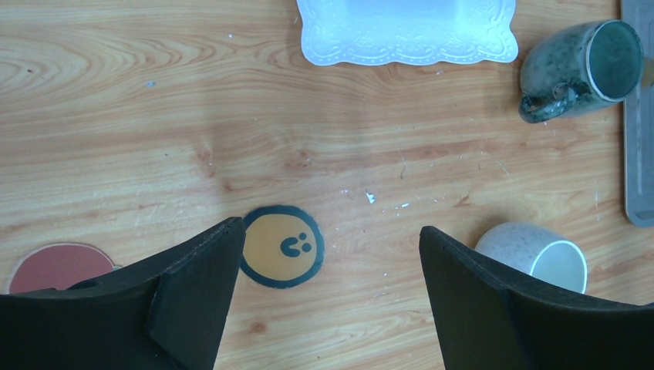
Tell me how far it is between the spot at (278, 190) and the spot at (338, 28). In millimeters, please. 169 mm
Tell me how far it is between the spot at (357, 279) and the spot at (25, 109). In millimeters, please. 330 mm
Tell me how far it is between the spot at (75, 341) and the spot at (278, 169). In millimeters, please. 274 mm
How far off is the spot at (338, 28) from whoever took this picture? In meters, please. 0.324 m
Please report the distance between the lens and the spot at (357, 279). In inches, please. 14.0 in
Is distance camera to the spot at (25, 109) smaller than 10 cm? no
